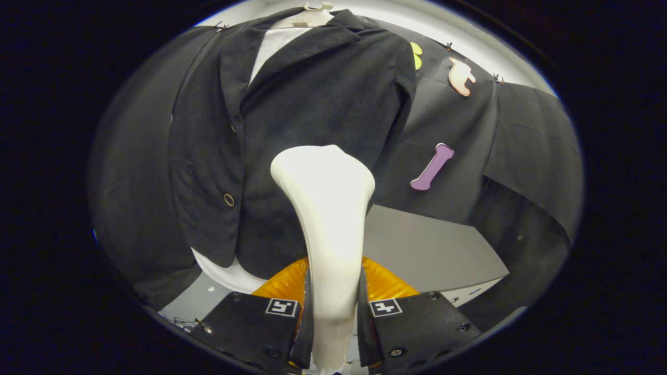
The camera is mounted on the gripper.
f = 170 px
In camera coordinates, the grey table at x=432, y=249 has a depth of 32.1 cm.
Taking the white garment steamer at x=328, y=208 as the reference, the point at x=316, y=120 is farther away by 6.4 cm.
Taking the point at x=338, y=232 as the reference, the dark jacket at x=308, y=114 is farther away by 6.4 cm.
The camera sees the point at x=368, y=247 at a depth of 30.3 cm.
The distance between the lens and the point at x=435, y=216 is 78.3 cm.
